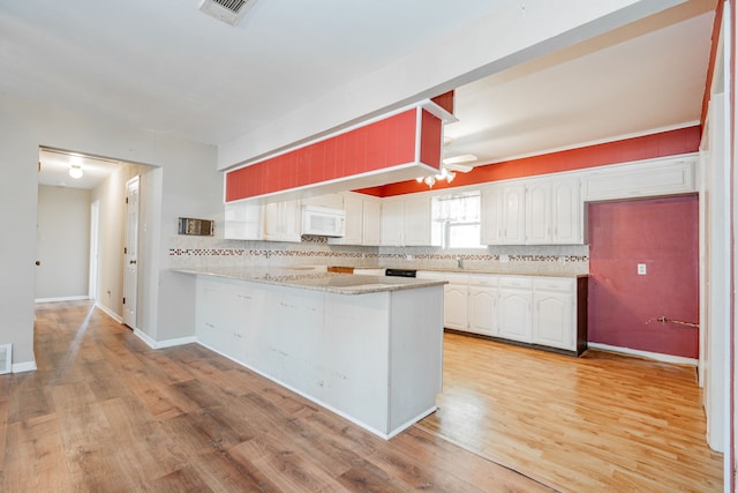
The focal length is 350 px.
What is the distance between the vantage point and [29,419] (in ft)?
7.54

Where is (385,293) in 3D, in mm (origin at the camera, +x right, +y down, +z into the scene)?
(105, 298, 2188)

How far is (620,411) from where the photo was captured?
2566 millimetres

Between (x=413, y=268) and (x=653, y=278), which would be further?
(x=413, y=268)

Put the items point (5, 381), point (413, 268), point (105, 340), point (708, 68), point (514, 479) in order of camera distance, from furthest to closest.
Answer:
1. point (413, 268)
2. point (105, 340)
3. point (5, 381)
4. point (708, 68)
5. point (514, 479)

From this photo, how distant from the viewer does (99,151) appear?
359cm

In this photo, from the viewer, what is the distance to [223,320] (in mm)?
3781

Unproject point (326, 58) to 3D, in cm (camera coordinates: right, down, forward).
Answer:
(-29, -131, 243)

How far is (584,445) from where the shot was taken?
6.92ft

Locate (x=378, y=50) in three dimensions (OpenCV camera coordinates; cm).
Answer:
(6, -130, 230)

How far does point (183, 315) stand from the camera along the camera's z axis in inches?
164

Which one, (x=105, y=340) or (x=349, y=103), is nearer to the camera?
(x=349, y=103)

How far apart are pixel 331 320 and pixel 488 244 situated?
3184 mm

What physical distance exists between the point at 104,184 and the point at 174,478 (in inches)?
263

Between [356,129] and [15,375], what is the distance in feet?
12.0

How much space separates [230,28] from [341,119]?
96cm

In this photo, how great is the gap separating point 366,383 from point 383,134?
5.73ft

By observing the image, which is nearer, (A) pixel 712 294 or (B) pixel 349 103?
(A) pixel 712 294

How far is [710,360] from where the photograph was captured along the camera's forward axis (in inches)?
82.7

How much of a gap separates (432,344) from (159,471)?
180 cm

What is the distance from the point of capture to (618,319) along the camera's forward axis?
13.7ft

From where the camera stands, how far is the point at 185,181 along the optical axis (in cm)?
420

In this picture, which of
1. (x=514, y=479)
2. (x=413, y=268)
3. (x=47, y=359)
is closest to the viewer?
(x=514, y=479)
